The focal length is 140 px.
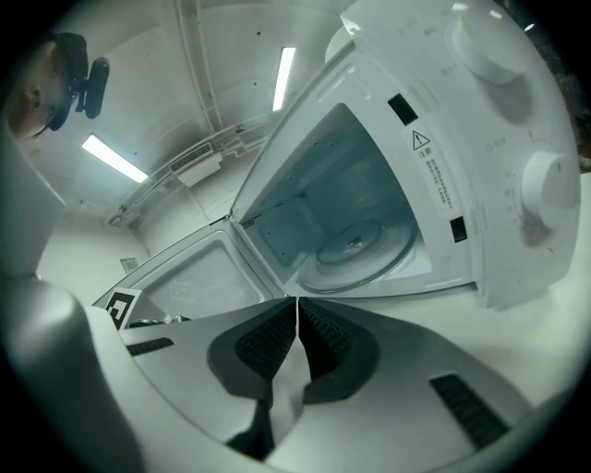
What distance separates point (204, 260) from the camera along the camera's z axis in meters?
0.25

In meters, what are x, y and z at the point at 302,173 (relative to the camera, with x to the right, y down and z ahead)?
(0.014, -0.145, 0.322)

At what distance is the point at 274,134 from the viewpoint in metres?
0.13

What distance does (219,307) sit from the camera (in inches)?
9.26

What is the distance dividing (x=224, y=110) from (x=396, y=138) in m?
3.48

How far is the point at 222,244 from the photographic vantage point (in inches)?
10.56

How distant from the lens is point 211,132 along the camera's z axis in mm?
2310

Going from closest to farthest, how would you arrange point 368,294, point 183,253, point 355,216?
point 368,294 < point 183,253 < point 355,216

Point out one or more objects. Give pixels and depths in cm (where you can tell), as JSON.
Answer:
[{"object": "plate", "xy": [361, 248], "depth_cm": 24.8}, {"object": "control knobs", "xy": [545, 189]}]

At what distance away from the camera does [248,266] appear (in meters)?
0.28

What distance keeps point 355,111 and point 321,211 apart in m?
0.38

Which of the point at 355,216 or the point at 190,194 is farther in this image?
the point at 190,194

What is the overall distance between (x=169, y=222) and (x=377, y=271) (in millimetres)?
4056

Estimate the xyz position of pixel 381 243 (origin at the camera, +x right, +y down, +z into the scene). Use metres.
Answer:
(0.145, 0.018, 0.216)

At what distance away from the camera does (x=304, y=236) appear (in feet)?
1.36

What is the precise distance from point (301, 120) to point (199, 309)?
33.1cm

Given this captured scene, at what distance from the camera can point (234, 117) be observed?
2365 mm

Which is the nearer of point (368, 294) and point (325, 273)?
point (368, 294)
